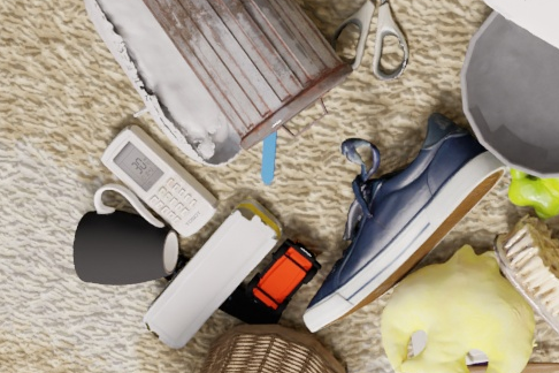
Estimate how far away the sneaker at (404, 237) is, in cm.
110.9
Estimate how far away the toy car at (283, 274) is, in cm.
118.8
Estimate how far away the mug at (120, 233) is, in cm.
119.7
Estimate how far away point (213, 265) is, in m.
1.189
